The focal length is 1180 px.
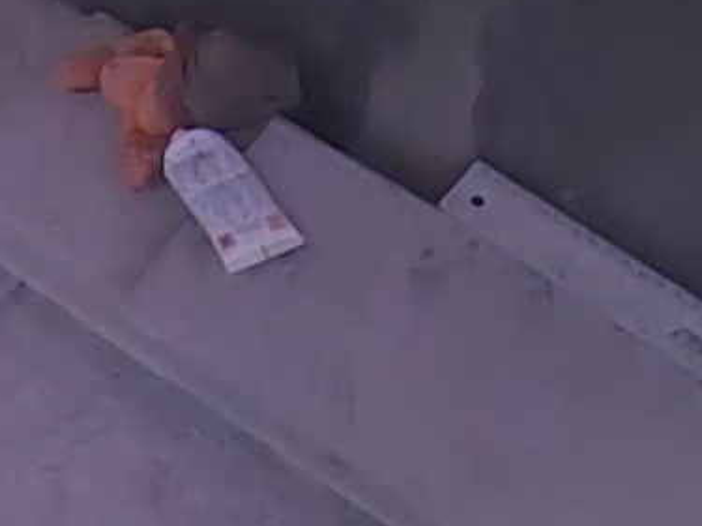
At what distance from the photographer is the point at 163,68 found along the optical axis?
667mm

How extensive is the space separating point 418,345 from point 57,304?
21.2 cm

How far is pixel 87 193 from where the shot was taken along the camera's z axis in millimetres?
675

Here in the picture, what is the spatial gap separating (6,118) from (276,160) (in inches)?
7.12

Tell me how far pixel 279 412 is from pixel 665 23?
0.277 metres

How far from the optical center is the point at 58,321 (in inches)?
26.45

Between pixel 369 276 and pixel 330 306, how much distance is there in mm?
26

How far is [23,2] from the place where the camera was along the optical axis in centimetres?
76.6

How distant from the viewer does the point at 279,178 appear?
640 millimetres

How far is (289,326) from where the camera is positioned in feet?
2.088

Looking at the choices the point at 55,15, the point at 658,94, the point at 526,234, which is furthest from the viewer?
the point at 55,15

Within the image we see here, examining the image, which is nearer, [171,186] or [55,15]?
[171,186]

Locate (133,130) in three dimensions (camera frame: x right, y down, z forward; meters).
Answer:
(-0.124, -0.076, 0.666)

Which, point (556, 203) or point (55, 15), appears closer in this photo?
point (556, 203)

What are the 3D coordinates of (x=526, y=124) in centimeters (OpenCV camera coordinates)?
(9.3, -7.4, 63.7)

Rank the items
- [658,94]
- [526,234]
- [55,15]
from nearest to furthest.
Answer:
[658,94], [526,234], [55,15]

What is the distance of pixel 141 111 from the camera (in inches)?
26.84

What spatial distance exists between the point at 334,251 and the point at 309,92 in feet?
0.354

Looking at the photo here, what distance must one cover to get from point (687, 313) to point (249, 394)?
0.758 ft

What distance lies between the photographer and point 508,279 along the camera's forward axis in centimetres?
63.6

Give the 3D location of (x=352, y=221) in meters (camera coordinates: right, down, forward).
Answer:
(0.001, -0.022, 0.634)

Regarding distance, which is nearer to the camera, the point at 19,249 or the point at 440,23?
the point at 440,23

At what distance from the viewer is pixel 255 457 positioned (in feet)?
2.091
